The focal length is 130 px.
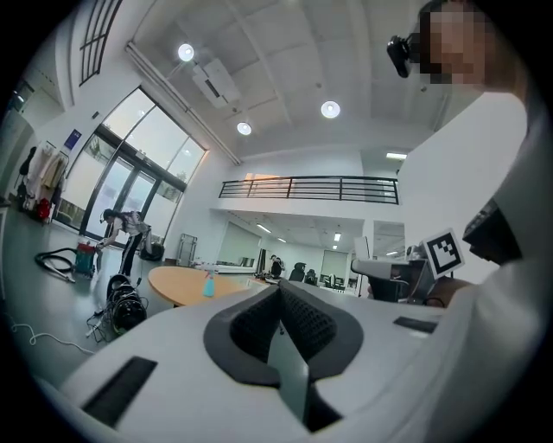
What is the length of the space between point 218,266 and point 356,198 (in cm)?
553.7

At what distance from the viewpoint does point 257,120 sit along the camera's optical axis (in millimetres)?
4232

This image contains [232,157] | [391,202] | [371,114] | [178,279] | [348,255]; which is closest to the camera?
[178,279]

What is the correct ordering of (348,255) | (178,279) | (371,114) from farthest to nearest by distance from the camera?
(348,255), (371,114), (178,279)

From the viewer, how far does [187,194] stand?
3835mm

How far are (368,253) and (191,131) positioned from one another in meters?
5.94

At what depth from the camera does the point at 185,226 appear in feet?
12.59

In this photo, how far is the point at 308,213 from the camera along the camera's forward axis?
3145 millimetres

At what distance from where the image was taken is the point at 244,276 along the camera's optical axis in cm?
625.9

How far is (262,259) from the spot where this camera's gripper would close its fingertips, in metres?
8.09

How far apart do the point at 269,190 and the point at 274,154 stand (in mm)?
1542

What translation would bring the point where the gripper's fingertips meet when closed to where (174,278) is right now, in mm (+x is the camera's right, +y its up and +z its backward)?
(-838, -422, -732)

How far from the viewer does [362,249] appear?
1.95 metres

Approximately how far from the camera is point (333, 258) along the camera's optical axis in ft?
22.74

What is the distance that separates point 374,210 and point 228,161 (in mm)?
5495

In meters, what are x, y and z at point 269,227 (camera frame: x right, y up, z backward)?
(-0.365, -0.355, -5.927)

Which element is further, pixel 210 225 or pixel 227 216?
pixel 227 216

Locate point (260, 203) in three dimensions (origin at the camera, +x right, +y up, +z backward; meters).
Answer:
(-0.488, 0.457, -3.790)

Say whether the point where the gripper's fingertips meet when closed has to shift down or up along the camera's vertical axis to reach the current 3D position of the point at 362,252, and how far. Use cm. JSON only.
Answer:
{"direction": "down", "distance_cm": 50.3}

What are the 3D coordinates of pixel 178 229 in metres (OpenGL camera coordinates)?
(-3.189, -0.336, -3.638)

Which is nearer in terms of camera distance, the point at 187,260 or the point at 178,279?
the point at 178,279

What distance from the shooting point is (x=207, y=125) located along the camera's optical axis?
3.53m

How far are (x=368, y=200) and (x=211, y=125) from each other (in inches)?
222.36

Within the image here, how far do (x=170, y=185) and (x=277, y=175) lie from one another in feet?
11.62

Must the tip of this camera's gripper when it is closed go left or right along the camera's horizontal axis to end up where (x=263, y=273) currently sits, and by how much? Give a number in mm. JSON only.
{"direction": "left", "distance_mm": 368}

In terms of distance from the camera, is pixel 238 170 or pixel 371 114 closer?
pixel 371 114

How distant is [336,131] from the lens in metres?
3.64
